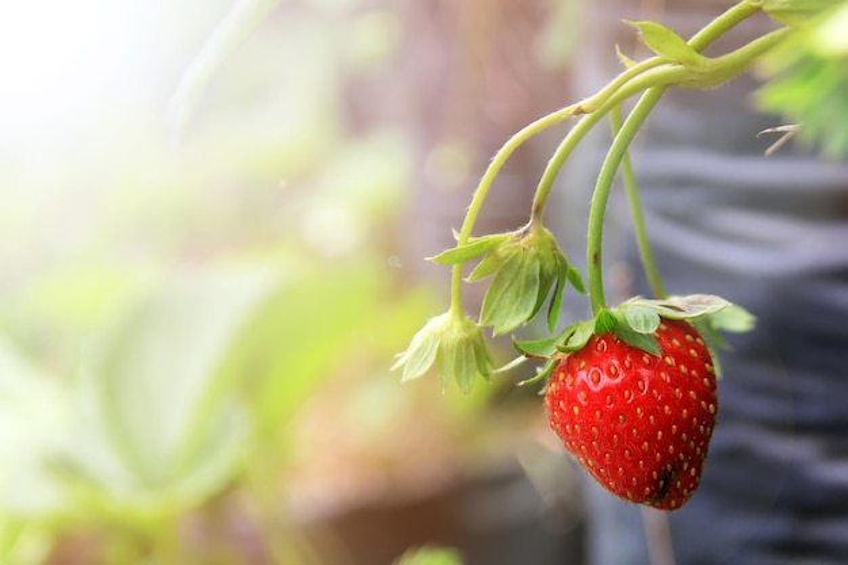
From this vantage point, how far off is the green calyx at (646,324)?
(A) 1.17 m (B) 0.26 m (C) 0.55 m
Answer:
B
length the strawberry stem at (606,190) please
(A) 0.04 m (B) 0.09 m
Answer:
A
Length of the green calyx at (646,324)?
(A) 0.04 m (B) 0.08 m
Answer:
A
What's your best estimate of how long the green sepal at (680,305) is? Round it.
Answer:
0.02 m
